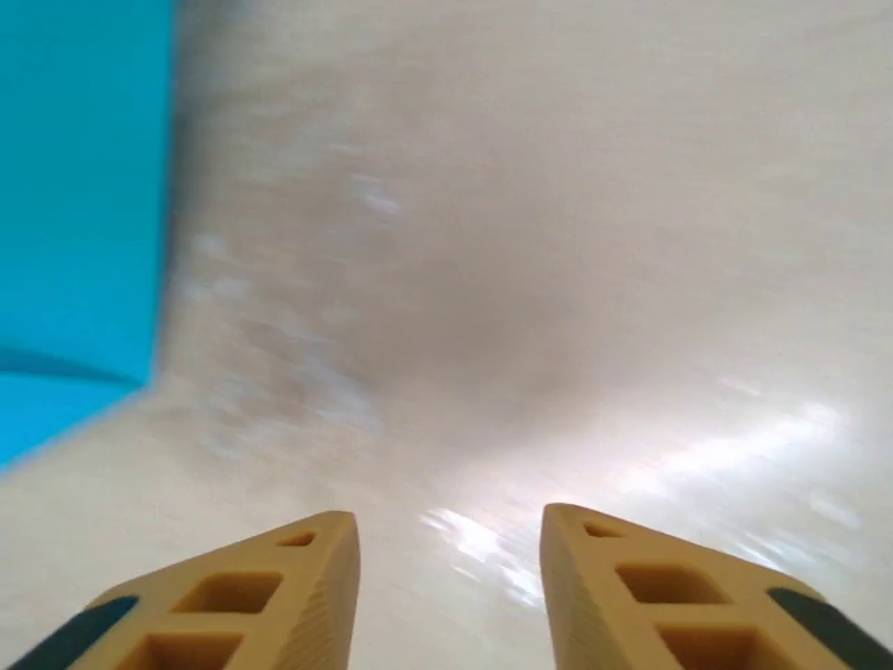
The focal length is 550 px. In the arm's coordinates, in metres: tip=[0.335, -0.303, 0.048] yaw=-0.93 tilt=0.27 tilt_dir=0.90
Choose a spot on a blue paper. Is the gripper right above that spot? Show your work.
Blue paper: at (109, 117)
Going straight down, the gripper lands at: (455, 454)
Error right in the picture ≈ -0.062 m
Error up in the picture ≈ 0.070 m
Picture right, in the arm's axes = (cos(yaw), sin(yaw)) = (cos(-0.93), sin(-0.93)) = (0.598, -0.802)
Picture up, in the arm's axes = (-sin(yaw), cos(yaw)) = (0.802, 0.598)
Move = error right * picture right + error up * picture up = -0.062 * (0.598, -0.802) + 0.070 * (0.802, 0.598) = (0.019, 0.092) m
Goal = tip + move = (0.335, -0.303) + (0.019, 0.092) = (0.354, -0.211) m
Distance to move = sqrt(0.019^2 + 0.092^2) = 0.094 m
Lined up (within 0.02 m)? 0.094 >= 0.02, so no
